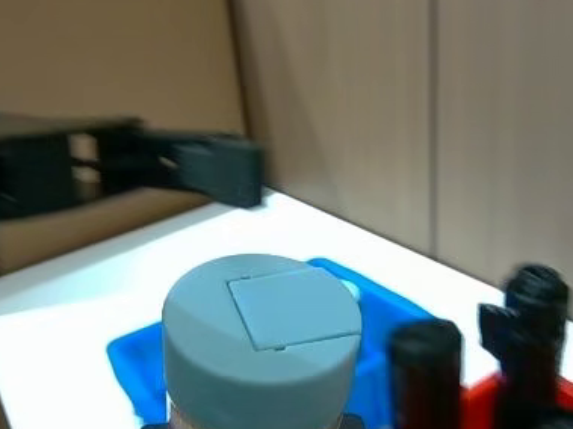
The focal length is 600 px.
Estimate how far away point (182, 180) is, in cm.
19.0
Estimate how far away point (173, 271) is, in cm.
77.8
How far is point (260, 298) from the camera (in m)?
0.140
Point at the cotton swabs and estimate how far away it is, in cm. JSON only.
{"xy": [260, 391], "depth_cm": 12.1}
